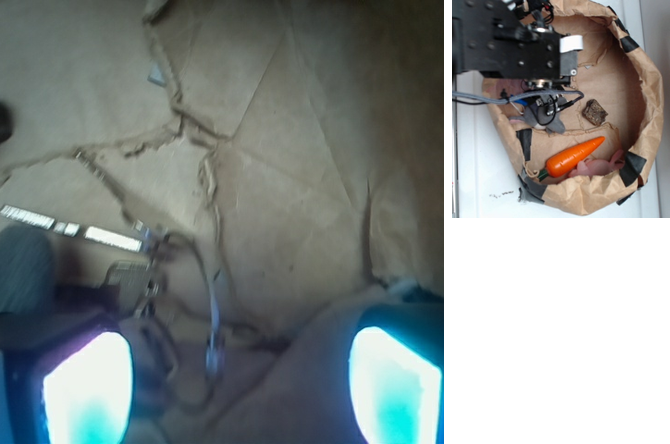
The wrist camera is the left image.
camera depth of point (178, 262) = 11 cm
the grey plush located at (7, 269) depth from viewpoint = 7 cm
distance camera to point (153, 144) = 11 cm
